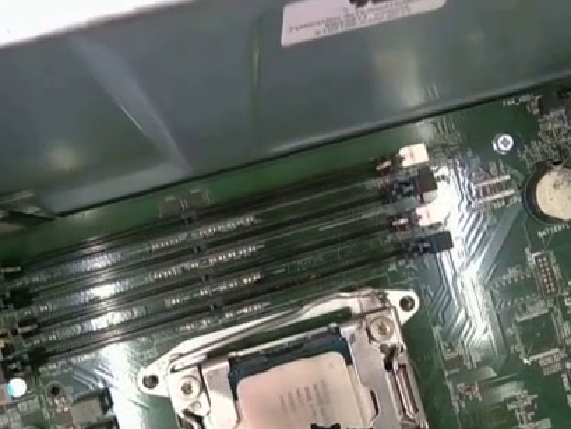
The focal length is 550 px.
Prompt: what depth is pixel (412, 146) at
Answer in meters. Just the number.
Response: 0.204

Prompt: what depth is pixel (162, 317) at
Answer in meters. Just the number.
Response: 0.195

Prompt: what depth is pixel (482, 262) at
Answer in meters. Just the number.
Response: 0.203

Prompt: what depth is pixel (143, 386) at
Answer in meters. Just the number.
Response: 0.192

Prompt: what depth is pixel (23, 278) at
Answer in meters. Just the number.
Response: 0.190

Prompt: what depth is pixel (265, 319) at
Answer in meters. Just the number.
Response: 0.196

